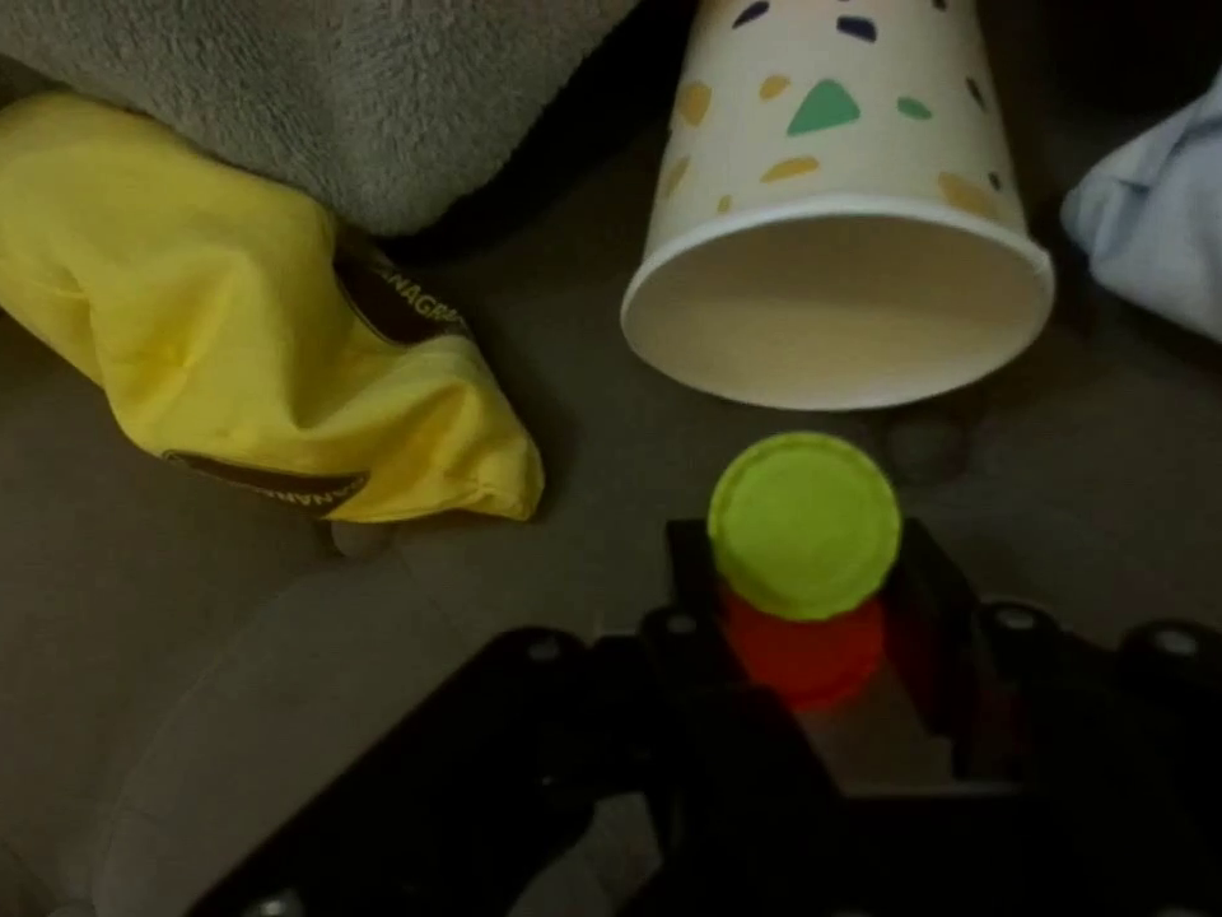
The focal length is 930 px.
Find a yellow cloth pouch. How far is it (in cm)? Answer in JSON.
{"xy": [229, 293], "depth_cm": 21.5}
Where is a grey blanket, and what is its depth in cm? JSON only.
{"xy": [359, 75], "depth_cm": 20.8}
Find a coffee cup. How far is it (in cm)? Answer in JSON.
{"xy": [828, 142], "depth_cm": 17.8}
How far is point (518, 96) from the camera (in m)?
0.22
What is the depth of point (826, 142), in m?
0.18
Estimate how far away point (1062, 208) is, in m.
0.23
